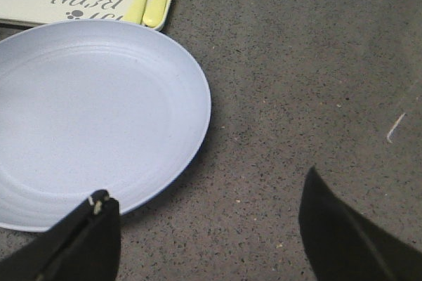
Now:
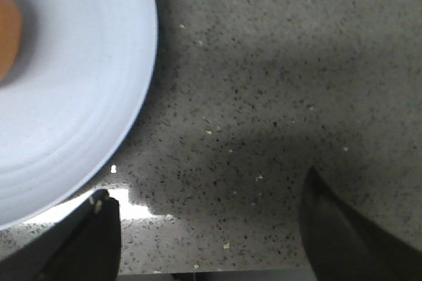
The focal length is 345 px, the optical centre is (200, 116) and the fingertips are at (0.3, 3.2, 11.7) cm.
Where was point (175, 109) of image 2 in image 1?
[212, 180]
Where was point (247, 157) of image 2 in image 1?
[269, 227]
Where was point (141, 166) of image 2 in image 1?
[178, 219]
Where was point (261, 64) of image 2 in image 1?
[281, 160]
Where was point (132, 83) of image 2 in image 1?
[184, 150]
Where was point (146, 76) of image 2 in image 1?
[197, 144]
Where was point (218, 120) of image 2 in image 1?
[245, 193]
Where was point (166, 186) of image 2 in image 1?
[197, 240]
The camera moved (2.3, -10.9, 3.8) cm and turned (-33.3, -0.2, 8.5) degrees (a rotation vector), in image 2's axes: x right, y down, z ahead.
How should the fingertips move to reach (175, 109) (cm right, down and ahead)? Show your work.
Same point in image 1: (212, 180)
Lens distortion: small
Without the rotation = (212, 180) rotated by (33.3, 0.2, -8.5) degrees = (208, -31)
Disparity in y = -31 - 109 = -140 px
Pixels from centre = -31 - 116 = -147 px
Depth = (focal length * move down - pixels from centre * move ahead) / disparity = (345 * (-10.9) - (-147) * 3.8) / (-140) = (-3760.5 - (-558.6)) / (-140) = -3201.9 / (-140) = 22.9 cm
Right of the camera = (x - centre x) * depth / focal length = (175 - 200) * 22.9 / 345 = -1.7 cm
Down from the camera = (y - centre y) * depth / focal length = (109 - 116) * 22.9 / 345 = -0.5 cm
From the fingertips = (right, down, depth) - fingertips = (-1.7, -0.5, 22.9) - (0.3, 3.2, 11.7) = (-2.0, -3.7, 11.2) cm
Would the fingertips close on that exact spot? no
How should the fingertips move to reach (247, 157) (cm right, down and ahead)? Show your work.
Same point in image 1: (269, 227)
Lens distortion: small
Without the rotation = (269, 227) rotated by (33.3, 0.2, -8.5) degrees = (270, 10)
Disparity in y = 10 - 157 = -147 px
Pixels from centre = 10 - 116 = -106 px
Depth = (focal length * move down - pixels from centre * move ahead) / disparity = (345 * (-10.9) - (-106) * 3.8) / (-147) = (-3760.5 - (-402.8)) / (-147) = -3357.7 / (-147) = 22.8 cm
Right of the camera = (x - centre x) * depth / focal length = (247 - 200) * 22.8 / 345 = 3.1 cm
Down from the camera = (y - centre y) * depth / focal length = (157 - 116) * 22.8 / 345 = 2.7 cm
From the fingertips = (right, down, depth) - fingertips = (3.1, 2.7, 22.8) - (0.3, 3.2, 11.7) = (2.8, -0.5, 11.1) cm
Would the fingertips close on that exact spot? no
